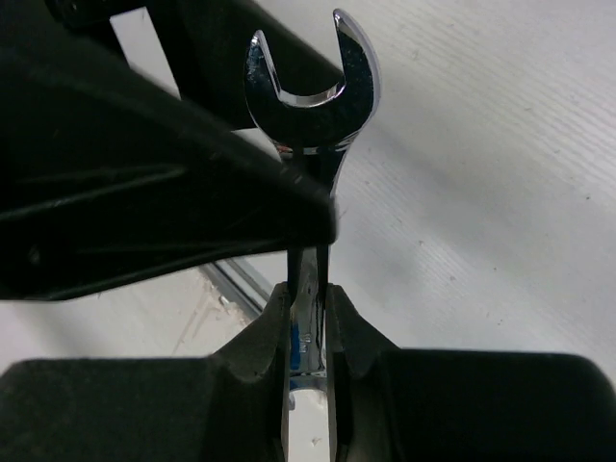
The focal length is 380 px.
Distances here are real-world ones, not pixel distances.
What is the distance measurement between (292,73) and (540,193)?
171 millimetres

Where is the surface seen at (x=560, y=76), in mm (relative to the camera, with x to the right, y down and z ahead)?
(140, -89, 211)

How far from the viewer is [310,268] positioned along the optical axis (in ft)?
0.439

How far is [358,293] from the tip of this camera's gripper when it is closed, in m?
0.151

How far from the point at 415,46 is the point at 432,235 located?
0.124 metres

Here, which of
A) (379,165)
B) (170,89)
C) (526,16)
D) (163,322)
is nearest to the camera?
(526,16)

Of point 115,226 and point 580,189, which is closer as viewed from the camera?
point 115,226

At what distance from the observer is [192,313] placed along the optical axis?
1.223 feet

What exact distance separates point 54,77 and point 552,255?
25.5 cm

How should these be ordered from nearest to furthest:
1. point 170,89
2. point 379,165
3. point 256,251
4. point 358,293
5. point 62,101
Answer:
point 62,101
point 256,251
point 379,165
point 358,293
point 170,89

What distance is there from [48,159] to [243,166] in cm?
4.2

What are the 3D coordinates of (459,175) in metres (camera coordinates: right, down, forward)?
(0.095, -0.038, 0.245)

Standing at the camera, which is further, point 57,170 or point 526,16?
point 526,16

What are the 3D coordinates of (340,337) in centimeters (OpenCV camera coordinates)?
(0.6, 2.4, 8.9)

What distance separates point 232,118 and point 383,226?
5.90 inches

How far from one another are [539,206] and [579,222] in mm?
23

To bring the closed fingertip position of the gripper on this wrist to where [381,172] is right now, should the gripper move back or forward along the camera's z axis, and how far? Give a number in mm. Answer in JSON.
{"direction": "forward", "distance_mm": 119}

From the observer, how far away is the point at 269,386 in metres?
0.064

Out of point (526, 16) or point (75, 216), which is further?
point (526, 16)

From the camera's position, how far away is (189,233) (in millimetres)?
88

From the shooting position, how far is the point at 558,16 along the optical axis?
20.7 centimetres

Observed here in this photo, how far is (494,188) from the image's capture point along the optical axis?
0.237 m

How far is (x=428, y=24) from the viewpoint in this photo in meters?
0.237

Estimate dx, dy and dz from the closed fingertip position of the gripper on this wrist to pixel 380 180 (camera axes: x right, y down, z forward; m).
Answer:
(0.050, -0.061, 0.120)

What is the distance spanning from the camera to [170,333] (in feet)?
1.289

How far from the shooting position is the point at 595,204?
0.703 feet

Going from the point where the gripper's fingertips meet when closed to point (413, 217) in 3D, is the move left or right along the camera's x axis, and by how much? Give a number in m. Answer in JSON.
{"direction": "right", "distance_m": 0.072}
